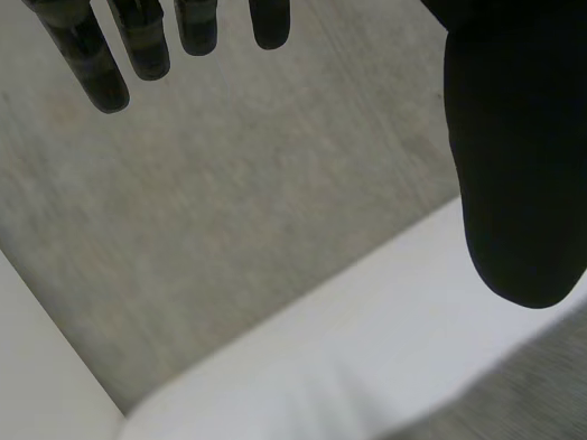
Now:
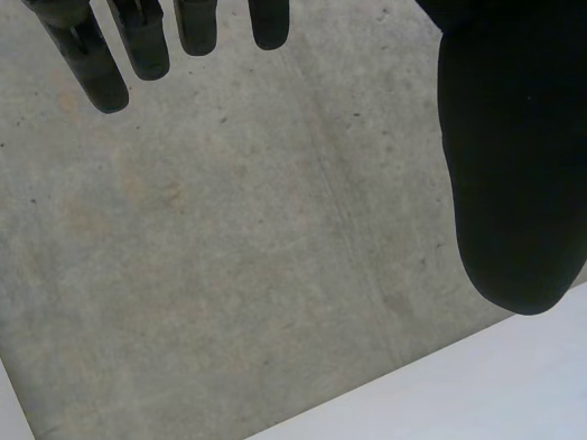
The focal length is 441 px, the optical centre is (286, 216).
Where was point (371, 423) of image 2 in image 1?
[409, 262]
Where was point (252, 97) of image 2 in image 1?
out of view
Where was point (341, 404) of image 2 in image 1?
[374, 258]
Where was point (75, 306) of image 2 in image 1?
[76, 202]
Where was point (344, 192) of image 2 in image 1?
[339, 30]
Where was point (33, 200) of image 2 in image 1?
[5, 96]
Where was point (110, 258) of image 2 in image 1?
[101, 145]
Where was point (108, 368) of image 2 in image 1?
[125, 261]
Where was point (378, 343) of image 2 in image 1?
[403, 191]
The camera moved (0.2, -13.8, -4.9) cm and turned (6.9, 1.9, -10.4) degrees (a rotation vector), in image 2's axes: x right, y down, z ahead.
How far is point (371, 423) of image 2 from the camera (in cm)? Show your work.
Match in image 1: (409, 262)
Lens distortion: small
Corrected for the turn = (409, 262) rotated by (-6.9, -1.9, 10.4) degrees = (381, 336)
Disparity in y = 336 − 423 = -87 px
Pixels from centre = 336 − 216 = 120 px
Depth = (focal length × move down − pixels from centre × move ahead) / disparity = (441 × (-13.8) − 120 × (-4.9)) / (-87) = (-6085.8 − (-588)) / (-87) = -5497.8 / (-87) = 63.2 cm
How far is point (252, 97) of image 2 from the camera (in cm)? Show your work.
Match in image 1: out of view, so can't triangulate
Estimated depth ≈ 70.4 cm
